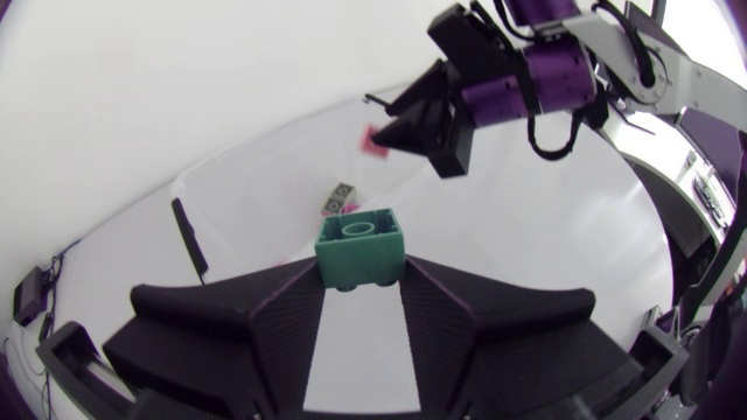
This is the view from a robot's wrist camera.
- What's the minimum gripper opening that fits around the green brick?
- Around 1.3in, I'd say.
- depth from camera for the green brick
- 3.7in, roughly.
